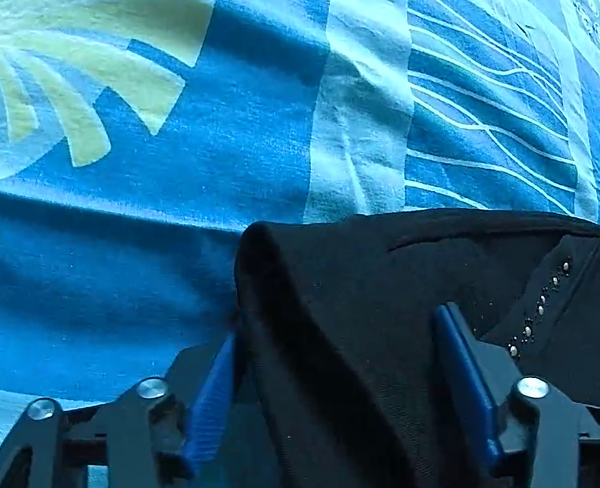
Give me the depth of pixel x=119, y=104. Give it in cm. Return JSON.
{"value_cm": 10.4}
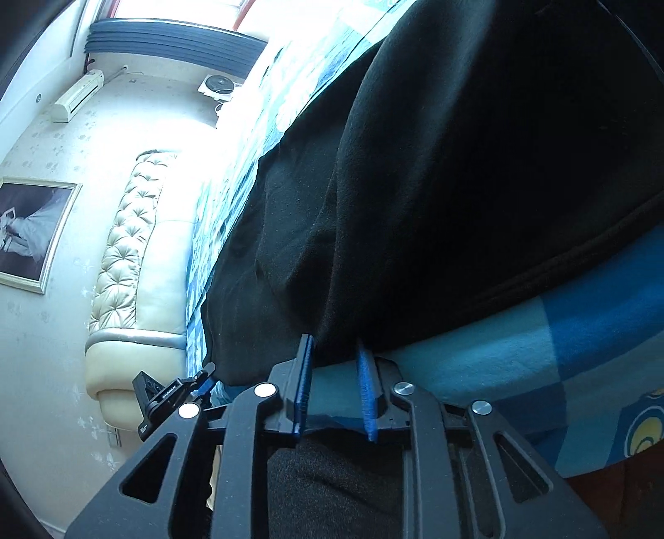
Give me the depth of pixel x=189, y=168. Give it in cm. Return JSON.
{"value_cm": 133.5}
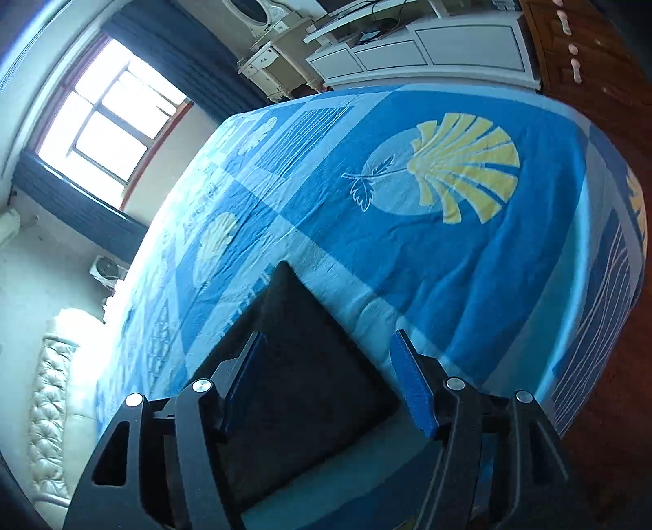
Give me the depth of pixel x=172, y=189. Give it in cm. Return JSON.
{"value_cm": 124.6}
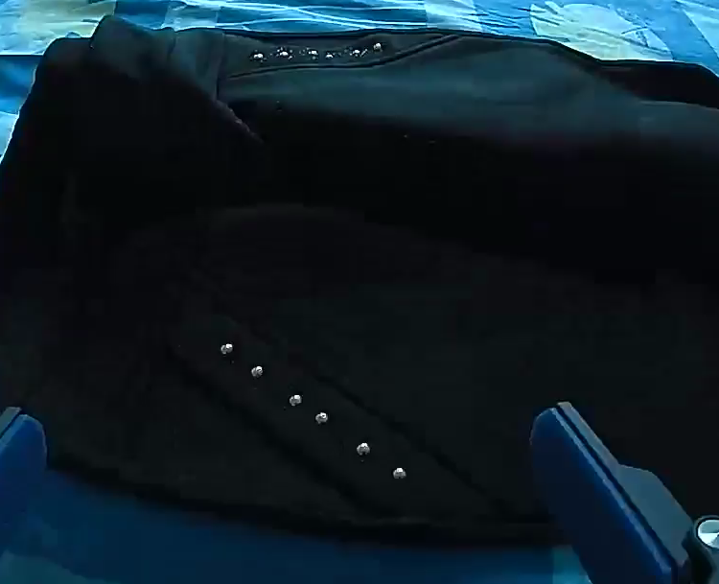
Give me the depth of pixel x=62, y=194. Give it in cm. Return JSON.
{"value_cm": 25.1}
